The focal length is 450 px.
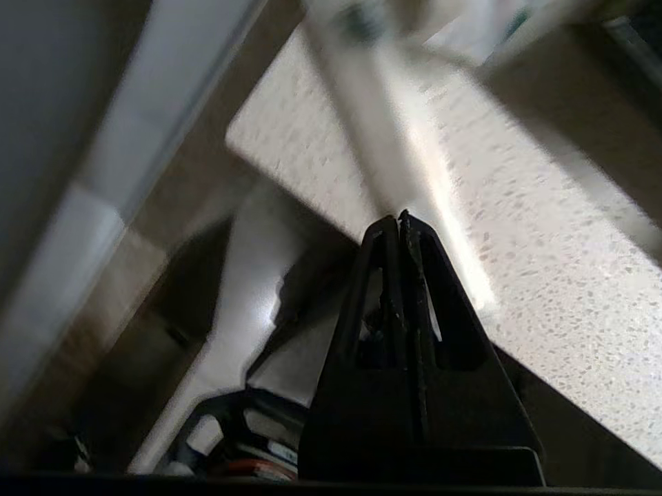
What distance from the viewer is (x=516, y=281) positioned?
10.21 inches

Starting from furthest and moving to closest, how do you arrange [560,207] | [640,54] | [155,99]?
1. [155,99]
2. [560,207]
3. [640,54]

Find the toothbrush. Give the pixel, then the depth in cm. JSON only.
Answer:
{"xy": [382, 138], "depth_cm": 23.2}

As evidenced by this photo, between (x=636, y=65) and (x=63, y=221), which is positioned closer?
(x=636, y=65)

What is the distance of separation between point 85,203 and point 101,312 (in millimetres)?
164

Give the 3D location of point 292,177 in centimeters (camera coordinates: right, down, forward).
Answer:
(-2.0, -4.0, 25.2)

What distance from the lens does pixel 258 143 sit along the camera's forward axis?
0.25 meters

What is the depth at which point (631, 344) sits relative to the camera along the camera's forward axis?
26.6 centimetres

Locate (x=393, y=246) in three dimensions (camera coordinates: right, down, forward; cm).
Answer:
(1.7, -0.1, 11.8)

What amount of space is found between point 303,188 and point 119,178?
365 millimetres

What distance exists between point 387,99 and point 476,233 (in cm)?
9.0

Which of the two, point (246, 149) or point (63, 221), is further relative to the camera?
point (63, 221)

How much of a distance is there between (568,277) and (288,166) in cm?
17.6

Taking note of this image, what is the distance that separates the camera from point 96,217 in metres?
0.55

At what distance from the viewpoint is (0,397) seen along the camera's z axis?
0.69 metres

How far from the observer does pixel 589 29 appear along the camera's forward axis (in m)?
0.20

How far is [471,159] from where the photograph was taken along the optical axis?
0.24 meters

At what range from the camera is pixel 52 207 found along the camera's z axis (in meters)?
0.58
